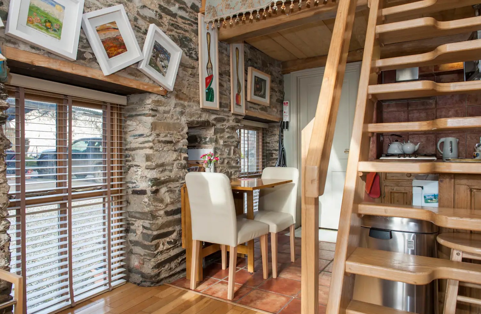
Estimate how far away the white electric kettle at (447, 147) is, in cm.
344.3
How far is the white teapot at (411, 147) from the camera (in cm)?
369.7
